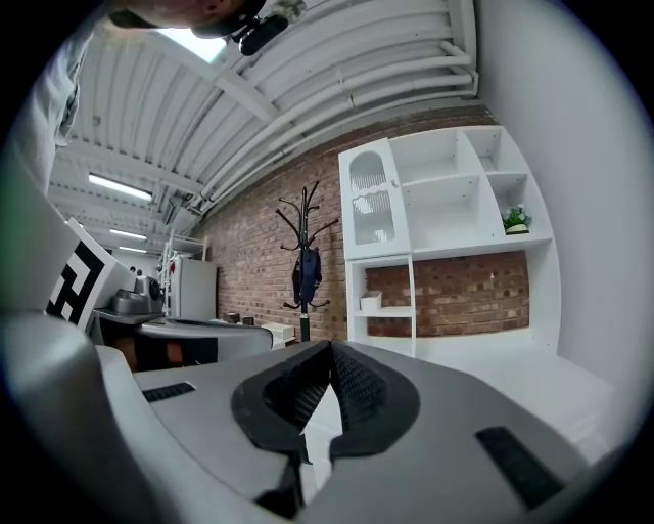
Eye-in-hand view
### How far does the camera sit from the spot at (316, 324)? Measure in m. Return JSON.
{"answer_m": 1.160}

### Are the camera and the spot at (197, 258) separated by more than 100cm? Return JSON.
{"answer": true}

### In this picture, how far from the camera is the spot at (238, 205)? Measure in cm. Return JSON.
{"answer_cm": 204.5}

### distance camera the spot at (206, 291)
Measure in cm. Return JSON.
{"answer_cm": 186.2}

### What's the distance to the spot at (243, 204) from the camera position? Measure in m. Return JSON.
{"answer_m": 1.964}

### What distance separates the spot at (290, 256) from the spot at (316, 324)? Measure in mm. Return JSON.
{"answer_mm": 632}

